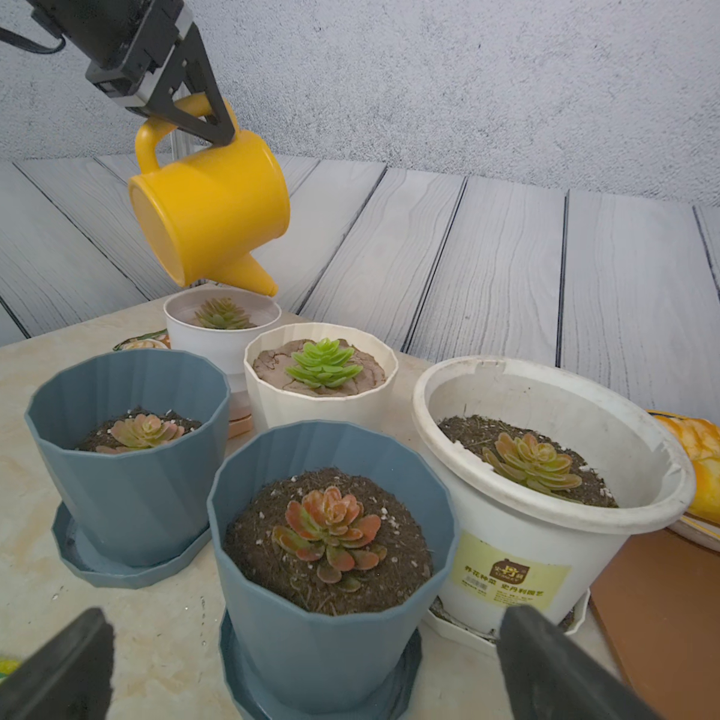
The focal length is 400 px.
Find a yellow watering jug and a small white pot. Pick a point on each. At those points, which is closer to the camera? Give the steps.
Yellow watering jug: at (212, 203), depth ≈ 34.2 cm
Small white pot: at (540, 543), depth ≈ 22.3 cm
Depths: 22.3 < 34.2
Closer to the camera: small white pot
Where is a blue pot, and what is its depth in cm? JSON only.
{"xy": [132, 496], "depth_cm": 26.0}
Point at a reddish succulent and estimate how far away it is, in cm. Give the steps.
Location: (332, 531)
Edge pixels: (292, 500), (373, 568)
Size in pixels = sqrt((373 - 292)^2 + (568 - 500)^2) = 106 px
True size ≈ 5.9 cm
Distance from the camera = focal length * true size / size in pixels = 400 * 5.9 / 106 = 22.3 cm
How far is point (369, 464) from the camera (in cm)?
27.8
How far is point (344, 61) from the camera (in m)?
0.602
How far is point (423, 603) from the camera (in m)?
0.186
